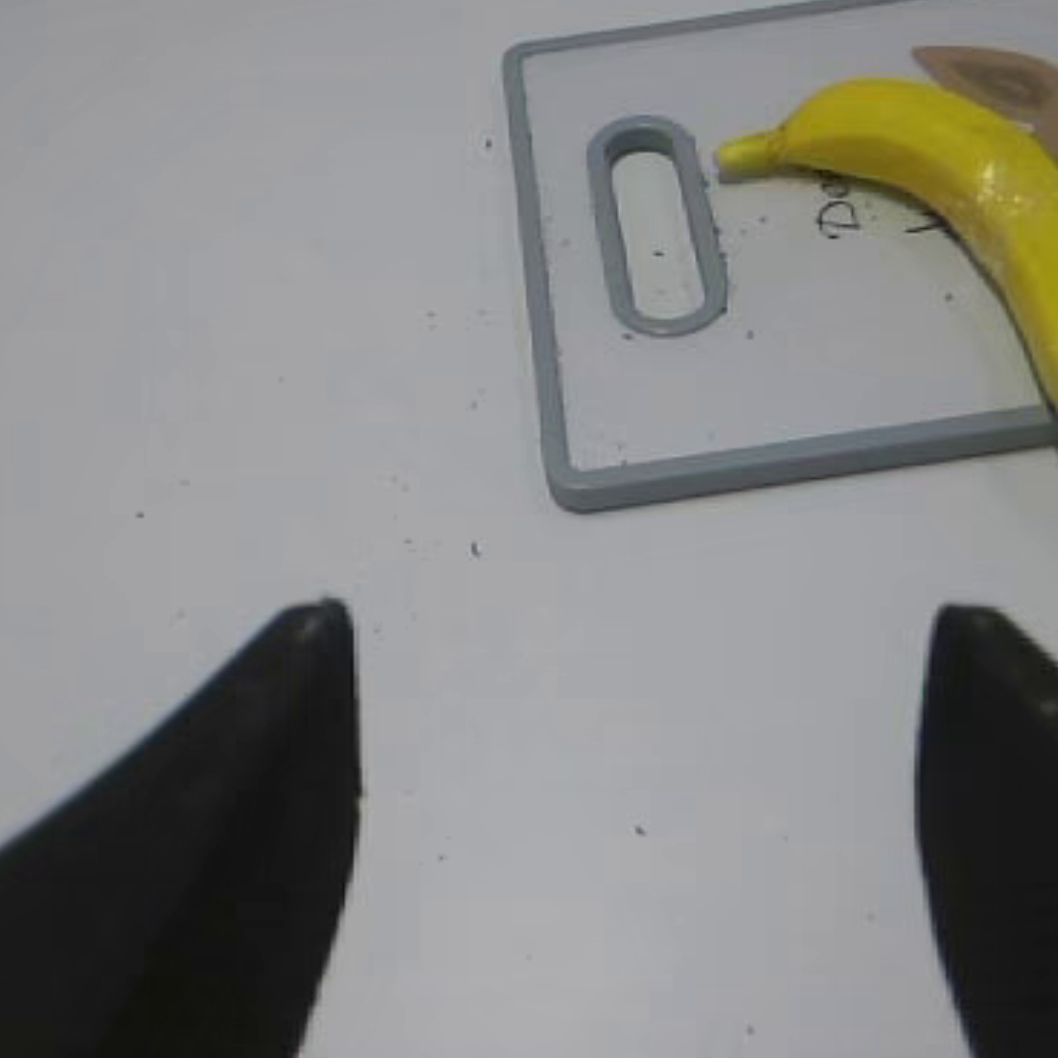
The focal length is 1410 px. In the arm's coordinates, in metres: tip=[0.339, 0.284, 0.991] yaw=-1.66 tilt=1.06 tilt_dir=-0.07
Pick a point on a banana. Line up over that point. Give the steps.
Banana: pixel (901, 133)
Spot straight below the gripper: below the picture
Error right in the picture: about 0.088 m
Error up in the picture: about 0.311 m
Picture right, in the arm's axes = (cos(yaw), sin(yaw)) = (cos(-1.66), sin(-1.66)) = (-0.089, -0.996)
Picture up, in the arm's axes = (-sin(yaw), cos(yaw)) = (0.996, -0.089)
Move = error right * picture right + error up * picture up = 0.088 * (-0.089, -0.996) + 0.311 * (0.996, -0.089) = (0.302, -0.115) m
Target = tip + move = (0.339, 0.284) + (0.302, -0.115) = (0.641, 0.169) m
Distance to move = sqrt(0.302^2 + (-0.115)^2) = 0.323 m
Already lined up (within 0.02 m)? 0.323 >= 0.02, so no
